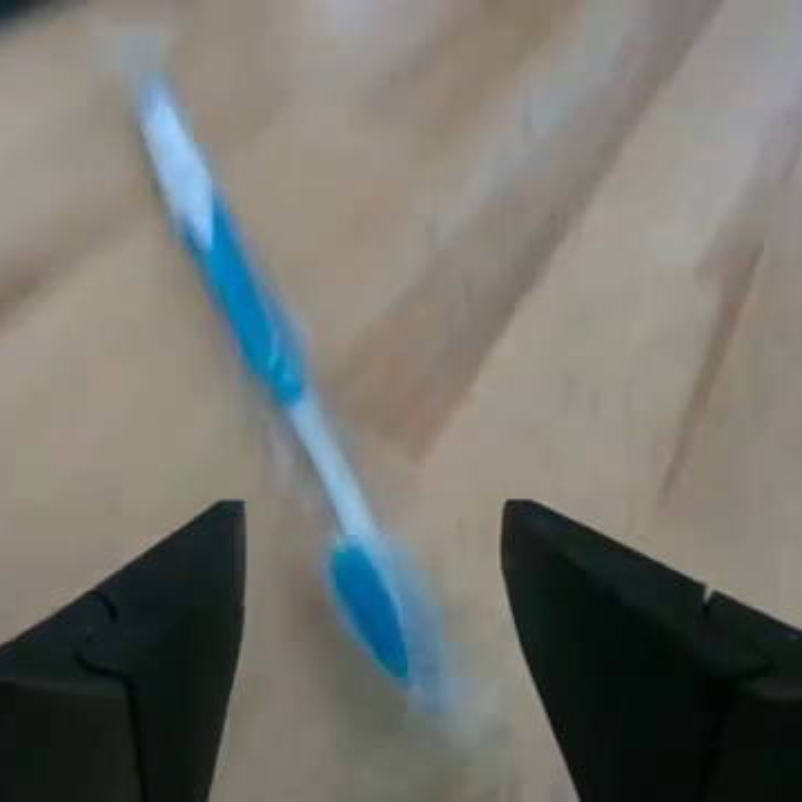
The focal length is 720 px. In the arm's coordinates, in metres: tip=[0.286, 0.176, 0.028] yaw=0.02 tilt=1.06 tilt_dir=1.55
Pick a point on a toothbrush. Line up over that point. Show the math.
Toothbrush: at (393, 620)
Where the gripper would land: (352, 608)
Offset right in the image ≈ 0.008 m
Offset up in the image ≈ -0.001 m
Image right, in the arm's axes = (cos(yaw), sin(yaw)) = (cos(0.02), sin(0.02)) = (1.000, 0.020)
Image up, in the arm's axes = (-sin(yaw), cos(yaw)) = (-0.020, 1.000)
Move = offset right * image right + offset up * image up = 0.008 * (1.000, 0.020) + (-0.001) * (-0.020, 1.000) = (0.008, -0.001) m
New position = tip + move = (0.286, 0.176) + (0.008, -0.001) = (0.294, 0.175) m
Distance to move = sqrt(0.008^2 + (-0.001)^2) = 0.008 m
Lined up to begin with (within 0.02 m)? 0.008 < 0.02, so yes
